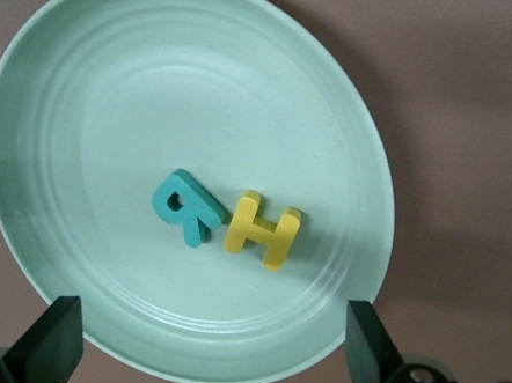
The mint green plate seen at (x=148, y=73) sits 0.114 m from the gripper's fingertips.
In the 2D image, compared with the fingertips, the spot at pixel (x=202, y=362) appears lower.
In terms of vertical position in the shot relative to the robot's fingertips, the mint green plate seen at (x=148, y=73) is further up.
